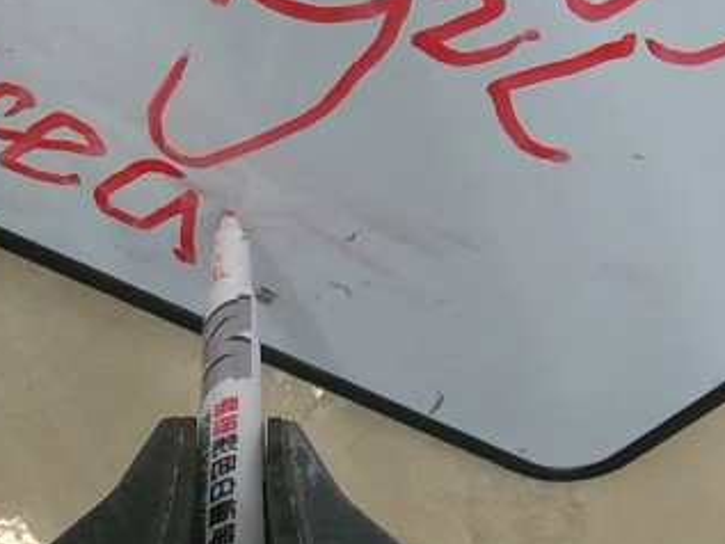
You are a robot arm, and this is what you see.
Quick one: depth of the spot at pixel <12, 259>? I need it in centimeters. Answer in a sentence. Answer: The spot at pixel <12, 259> lies at roughly 22.3 cm from the camera.
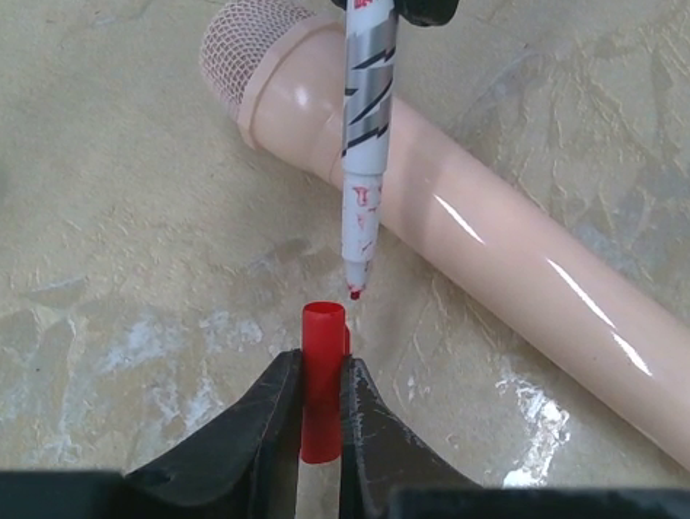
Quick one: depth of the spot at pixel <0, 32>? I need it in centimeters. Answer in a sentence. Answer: The spot at pixel <0, 32> lies at roughly 24.1 cm from the camera.
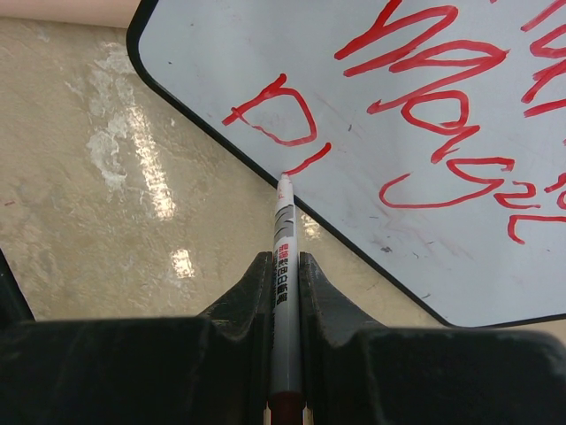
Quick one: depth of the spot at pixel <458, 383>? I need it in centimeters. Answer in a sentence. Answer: The spot at pixel <458, 383> lies at roughly 3.1 cm from the camera.
